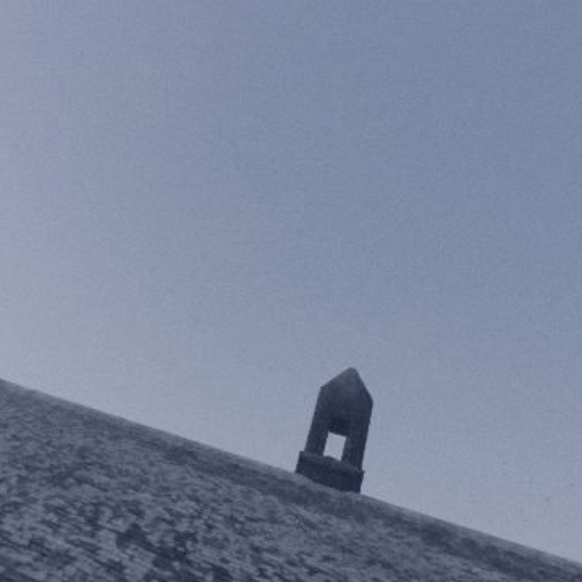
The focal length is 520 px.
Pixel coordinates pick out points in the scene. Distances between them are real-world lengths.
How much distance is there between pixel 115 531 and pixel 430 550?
25.6 feet

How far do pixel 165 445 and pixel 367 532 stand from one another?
6041 millimetres

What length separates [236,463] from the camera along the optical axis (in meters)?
14.9

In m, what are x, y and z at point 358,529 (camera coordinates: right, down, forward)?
(1.57, 6.14, 13.42)

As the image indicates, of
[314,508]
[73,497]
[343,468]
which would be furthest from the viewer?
[343,468]

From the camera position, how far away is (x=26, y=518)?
32.2 feet

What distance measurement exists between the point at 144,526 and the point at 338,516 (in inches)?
211

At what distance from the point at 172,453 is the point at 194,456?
0.67m

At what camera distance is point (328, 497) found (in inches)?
569

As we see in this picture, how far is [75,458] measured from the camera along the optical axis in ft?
41.9

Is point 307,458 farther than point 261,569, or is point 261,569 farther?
point 307,458

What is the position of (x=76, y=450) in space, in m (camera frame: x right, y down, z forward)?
(-5.87, 4.42, 13.23)

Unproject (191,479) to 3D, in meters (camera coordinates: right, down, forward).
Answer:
(-2.74, 5.13, 13.49)

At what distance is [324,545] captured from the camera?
40.0ft

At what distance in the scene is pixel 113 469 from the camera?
12.8 m

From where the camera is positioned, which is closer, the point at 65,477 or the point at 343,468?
the point at 65,477

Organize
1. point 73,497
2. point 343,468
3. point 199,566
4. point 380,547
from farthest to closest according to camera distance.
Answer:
point 343,468
point 380,547
point 73,497
point 199,566

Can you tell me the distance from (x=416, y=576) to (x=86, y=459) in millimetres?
8375

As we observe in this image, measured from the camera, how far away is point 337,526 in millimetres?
13279

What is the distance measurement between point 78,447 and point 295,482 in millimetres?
6137

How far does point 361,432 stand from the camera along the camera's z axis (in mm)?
15968

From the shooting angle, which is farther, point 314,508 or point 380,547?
point 314,508

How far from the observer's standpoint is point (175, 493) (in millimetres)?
12500
